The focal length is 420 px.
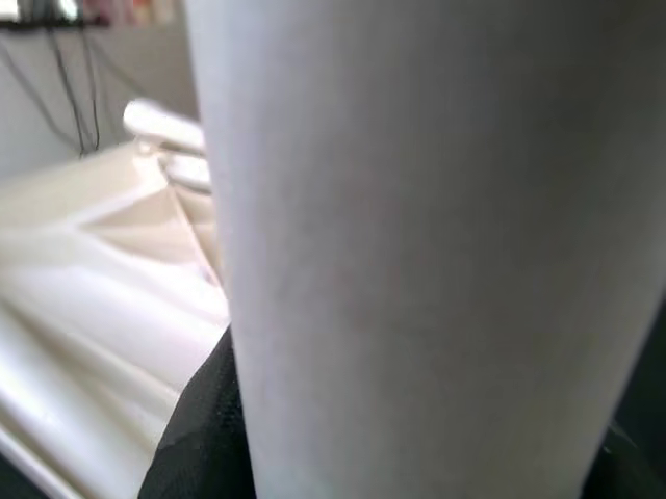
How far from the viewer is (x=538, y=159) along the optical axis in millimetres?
49

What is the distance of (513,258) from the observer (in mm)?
51

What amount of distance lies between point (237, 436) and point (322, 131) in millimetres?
46

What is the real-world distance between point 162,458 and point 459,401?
42 mm

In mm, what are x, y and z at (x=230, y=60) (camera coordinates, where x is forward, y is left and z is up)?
(55, 13, 24)

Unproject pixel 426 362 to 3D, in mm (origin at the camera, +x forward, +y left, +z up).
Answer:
(54, -12, -15)

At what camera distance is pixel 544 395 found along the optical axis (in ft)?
0.19

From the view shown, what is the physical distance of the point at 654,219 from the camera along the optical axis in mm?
54

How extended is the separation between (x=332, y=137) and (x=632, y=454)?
64mm

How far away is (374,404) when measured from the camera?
0.06 meters

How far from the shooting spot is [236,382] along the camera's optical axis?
0.220 ft

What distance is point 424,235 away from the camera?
5.1cm

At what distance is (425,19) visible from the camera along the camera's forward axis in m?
0.05

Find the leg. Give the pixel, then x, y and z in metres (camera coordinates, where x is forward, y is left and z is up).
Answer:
[417,251], at (0.051, -0.010, -0.001)

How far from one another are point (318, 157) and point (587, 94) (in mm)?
32
